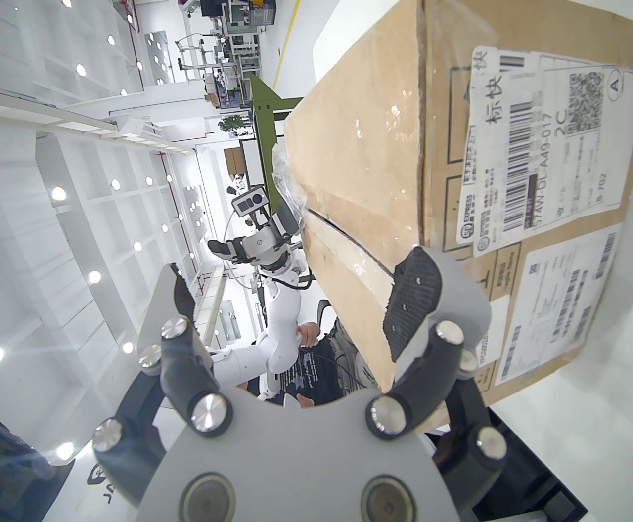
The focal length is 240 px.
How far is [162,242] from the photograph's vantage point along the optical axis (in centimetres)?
642.4

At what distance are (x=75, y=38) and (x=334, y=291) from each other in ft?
23.353

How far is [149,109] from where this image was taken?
4939mm

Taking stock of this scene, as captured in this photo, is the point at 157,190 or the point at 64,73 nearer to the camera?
the point at 64,73

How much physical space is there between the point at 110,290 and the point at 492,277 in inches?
244.38

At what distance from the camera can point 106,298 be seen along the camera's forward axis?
4.710 m

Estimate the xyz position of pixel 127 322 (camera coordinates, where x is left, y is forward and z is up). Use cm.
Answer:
(388.3, 497.0, -148.7)

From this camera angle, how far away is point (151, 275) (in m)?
5.810

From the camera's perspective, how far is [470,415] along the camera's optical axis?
65 mm

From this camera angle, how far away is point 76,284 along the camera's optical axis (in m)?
4.033

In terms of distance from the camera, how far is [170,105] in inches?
196.39

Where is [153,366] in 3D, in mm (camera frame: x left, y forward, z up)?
(49, 74, -36)

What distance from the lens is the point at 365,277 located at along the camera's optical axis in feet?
0.586

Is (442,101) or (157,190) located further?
(157,190)

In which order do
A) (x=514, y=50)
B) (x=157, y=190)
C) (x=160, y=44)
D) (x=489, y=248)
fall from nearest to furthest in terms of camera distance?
(x=514, y=50)
(x=489, y=248)
(x=160, y=44)
(x=157, y=190)

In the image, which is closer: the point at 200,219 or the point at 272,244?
the point at 272,244

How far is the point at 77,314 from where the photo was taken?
155.32 inches

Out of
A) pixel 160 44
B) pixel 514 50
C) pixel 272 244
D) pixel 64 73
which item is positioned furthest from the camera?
pixel 160 44

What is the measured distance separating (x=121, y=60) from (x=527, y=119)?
7.908m

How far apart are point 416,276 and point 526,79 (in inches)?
3.52

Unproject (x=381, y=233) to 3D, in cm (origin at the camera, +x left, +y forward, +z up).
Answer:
(-4.4, 13.8, 1.2)

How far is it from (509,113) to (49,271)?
5.557 metres

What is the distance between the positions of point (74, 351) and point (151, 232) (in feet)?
10.584
